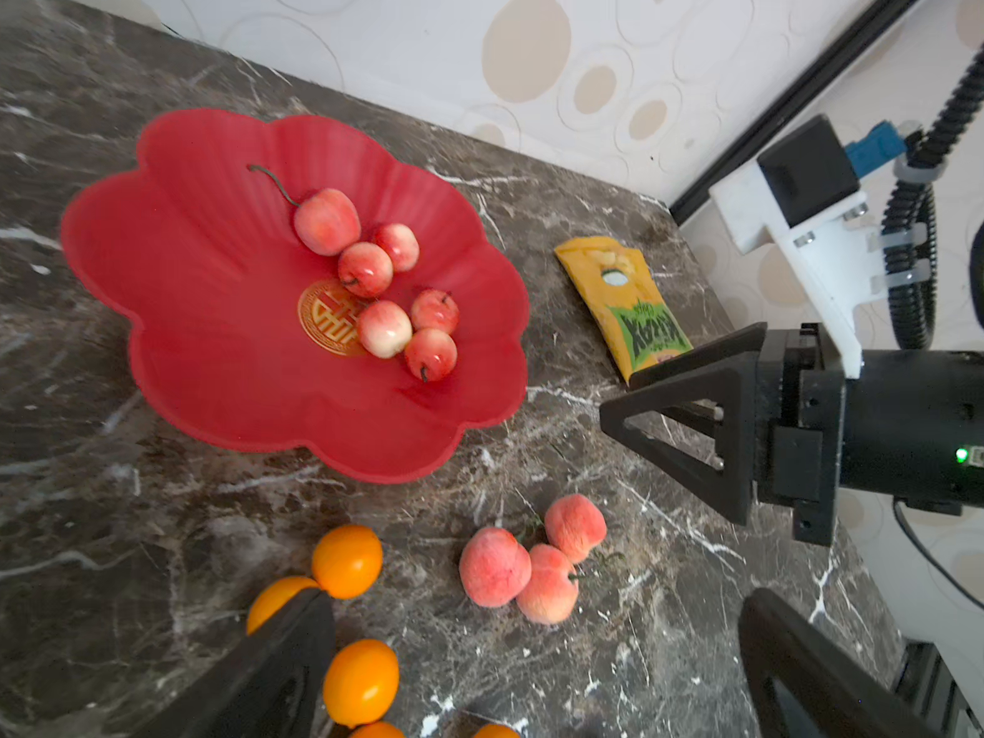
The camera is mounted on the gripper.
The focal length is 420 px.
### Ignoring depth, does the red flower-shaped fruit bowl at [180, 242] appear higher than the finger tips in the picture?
Yes.

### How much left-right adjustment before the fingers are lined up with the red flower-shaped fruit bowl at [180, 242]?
The left/right gap between the gripper fingers and the red flower-shaped fruit bowl at [180, 242] measures 19.8 centimetres left.

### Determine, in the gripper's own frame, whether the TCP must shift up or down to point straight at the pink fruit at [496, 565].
For pointing at the pink fruit at [496, 565], the required vertical shift in the gripper frame is down.

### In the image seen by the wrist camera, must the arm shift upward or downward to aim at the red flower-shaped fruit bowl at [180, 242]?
Going by the hand-eye camera, the hand must shift toward the red flower-shaped fruit bowl at [180, 242] up.

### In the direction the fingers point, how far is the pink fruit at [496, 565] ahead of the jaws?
Along the gripper's pointing direction, the pink fruit at [496, 565] lies ahead of the fingertips by 10.7 centimetres.

